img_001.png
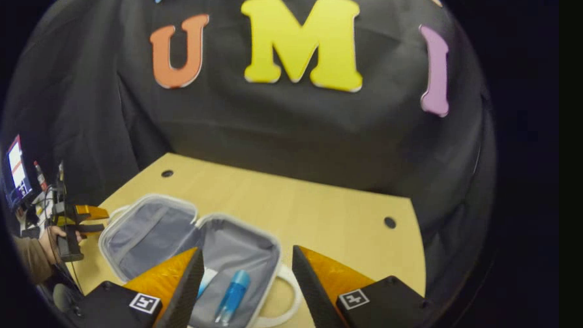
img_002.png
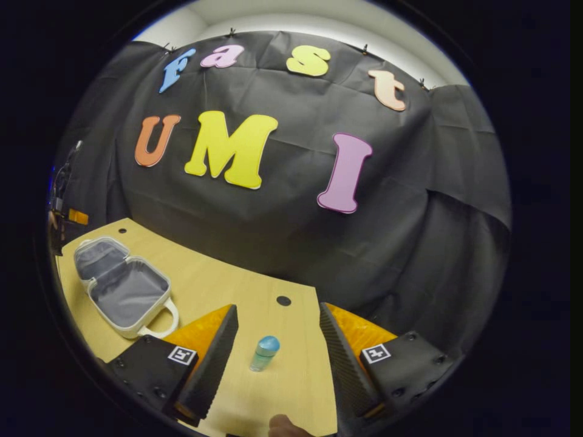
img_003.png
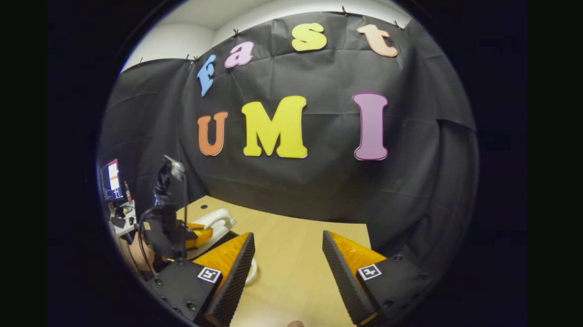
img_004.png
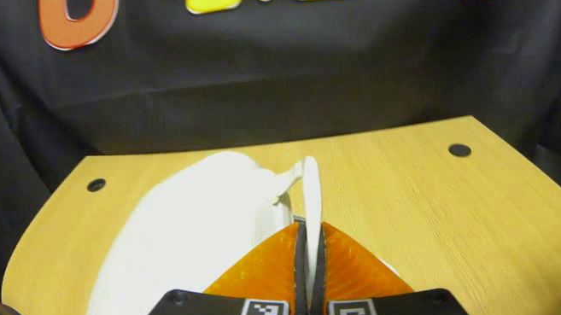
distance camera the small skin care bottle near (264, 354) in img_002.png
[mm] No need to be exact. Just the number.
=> 279
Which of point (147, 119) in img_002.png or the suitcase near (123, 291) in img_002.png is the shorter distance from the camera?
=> suitcase near (123, 291) in img_002.png
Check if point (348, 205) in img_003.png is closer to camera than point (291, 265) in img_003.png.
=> No
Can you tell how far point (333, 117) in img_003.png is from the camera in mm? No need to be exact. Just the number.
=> 656
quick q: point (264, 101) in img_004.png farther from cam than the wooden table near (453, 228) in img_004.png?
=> Yes
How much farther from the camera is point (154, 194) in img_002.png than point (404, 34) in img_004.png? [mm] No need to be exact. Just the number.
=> 338
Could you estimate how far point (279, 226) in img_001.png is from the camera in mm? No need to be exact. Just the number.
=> 538
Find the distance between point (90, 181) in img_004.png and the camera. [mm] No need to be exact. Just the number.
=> 548
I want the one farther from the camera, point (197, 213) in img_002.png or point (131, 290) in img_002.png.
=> point (197, 213) in img_002.png
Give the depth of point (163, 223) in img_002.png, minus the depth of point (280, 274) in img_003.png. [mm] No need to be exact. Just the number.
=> 335
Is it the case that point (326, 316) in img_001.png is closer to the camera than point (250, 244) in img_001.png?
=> Yes
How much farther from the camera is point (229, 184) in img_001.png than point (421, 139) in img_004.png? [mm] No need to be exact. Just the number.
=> 119
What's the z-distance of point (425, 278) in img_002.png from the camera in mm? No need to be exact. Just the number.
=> 749
